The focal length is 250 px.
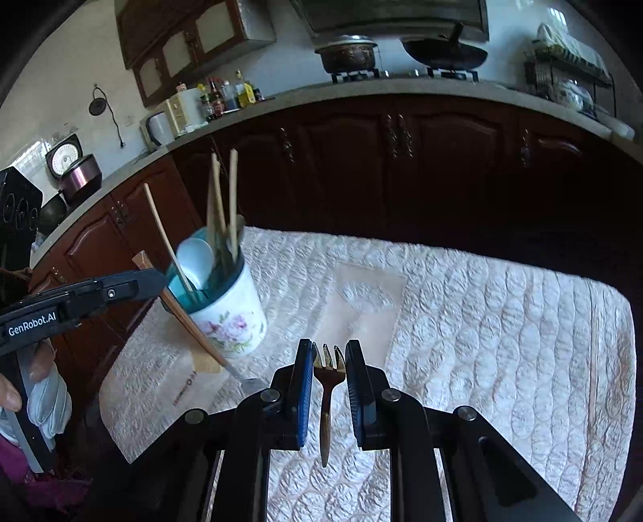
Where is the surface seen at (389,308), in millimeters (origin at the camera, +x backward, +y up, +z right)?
(-302, -34, 82)

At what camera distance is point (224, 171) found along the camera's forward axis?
101.5 cm

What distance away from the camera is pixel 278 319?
1.123 feet

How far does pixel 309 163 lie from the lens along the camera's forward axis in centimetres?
85.0

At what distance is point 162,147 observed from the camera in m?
0.986

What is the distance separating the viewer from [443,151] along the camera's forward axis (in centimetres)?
62.8

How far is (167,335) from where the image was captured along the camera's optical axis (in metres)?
0.356

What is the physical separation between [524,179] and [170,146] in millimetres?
1594

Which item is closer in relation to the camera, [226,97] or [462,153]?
[462,153]

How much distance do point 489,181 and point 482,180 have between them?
0.025 meters

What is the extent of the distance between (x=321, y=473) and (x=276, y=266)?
0.969 ft

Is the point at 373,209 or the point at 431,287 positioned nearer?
the point at 431,287

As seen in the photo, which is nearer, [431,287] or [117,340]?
[431,287]

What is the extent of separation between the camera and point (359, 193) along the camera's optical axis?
0.870 m

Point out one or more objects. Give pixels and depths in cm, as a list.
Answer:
- brass-coloured fork [328,386]: 11.3 cm
- floral utensil cup [231,317]: 25.8 cm

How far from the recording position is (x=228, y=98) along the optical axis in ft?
3.281

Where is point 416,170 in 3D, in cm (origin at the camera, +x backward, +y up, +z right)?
(-71.8, 36.8, 30.4)

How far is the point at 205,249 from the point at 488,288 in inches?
13.99
